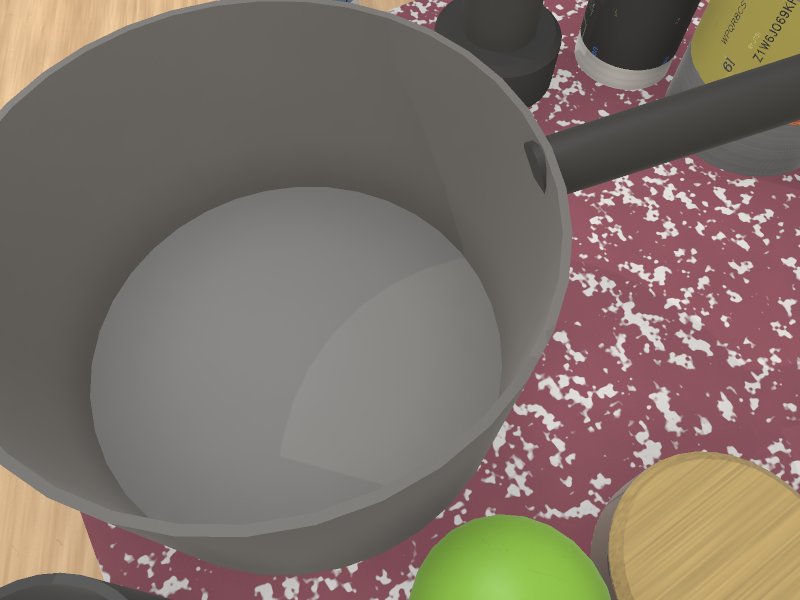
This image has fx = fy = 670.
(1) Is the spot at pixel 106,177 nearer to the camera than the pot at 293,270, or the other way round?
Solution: the spot at pixel 106,177
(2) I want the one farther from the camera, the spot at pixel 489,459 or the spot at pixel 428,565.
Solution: the spot at pixel 489,459
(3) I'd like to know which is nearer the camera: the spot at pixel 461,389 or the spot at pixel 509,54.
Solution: the spot at pixel 461,389
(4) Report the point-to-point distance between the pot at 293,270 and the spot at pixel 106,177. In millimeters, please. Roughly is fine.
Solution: 93 millimeters
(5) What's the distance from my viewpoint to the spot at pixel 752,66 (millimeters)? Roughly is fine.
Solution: 314 millimeters
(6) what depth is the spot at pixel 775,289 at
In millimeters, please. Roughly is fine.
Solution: 331 millimeters
